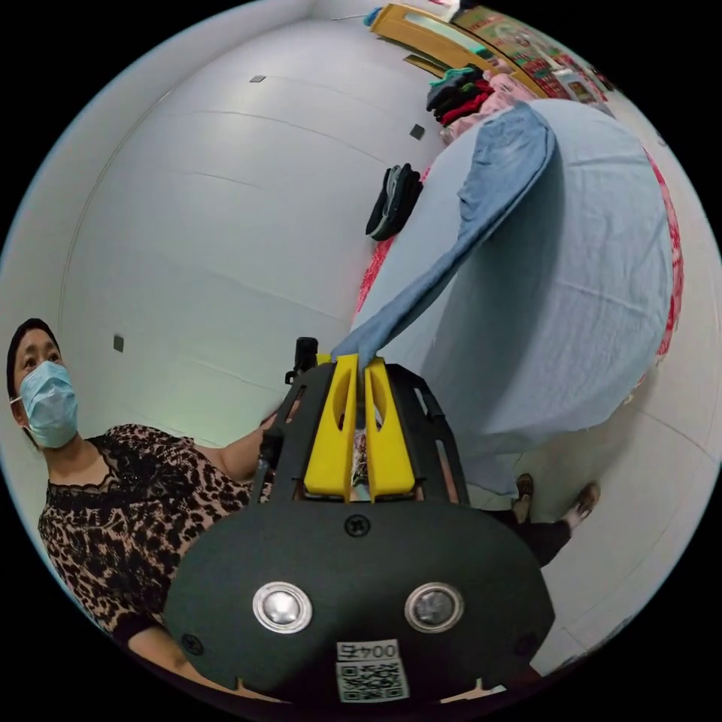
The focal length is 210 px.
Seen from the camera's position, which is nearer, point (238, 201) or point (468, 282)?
point (468, 282)

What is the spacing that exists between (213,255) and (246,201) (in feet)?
1.147

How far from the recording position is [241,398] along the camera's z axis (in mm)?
1157

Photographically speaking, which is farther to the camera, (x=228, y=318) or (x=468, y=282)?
(x=228, y=318)

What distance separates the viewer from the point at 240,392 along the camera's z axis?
1.142 meters

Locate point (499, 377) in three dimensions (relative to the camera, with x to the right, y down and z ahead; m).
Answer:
(0.215, 0.016, 0.292)

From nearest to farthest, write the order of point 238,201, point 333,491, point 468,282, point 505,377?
1. point 333,491
2. point 505,377
3. point 468,282
4. point 238,201

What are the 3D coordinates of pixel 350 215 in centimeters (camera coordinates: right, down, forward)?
(-6.8, -86.1, 100.8)

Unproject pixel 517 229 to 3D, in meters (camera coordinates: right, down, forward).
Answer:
(0.292, -0.261, 0.282)

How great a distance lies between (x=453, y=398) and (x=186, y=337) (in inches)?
52.48

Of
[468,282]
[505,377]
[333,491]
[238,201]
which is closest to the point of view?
[333,491]

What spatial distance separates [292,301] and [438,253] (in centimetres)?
81.5

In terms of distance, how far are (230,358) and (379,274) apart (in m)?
0.929

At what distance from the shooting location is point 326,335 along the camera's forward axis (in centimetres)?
119.0

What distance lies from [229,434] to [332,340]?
936 mm

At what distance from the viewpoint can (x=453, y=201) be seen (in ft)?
1.668

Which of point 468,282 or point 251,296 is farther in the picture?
point 251,296

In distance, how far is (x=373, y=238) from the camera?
3.496ft

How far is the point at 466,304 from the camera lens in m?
0.375

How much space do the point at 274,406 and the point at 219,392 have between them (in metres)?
0.358

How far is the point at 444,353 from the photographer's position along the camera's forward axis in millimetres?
422

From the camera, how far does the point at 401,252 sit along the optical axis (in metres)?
0.751

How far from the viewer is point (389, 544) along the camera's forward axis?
41 millimetres
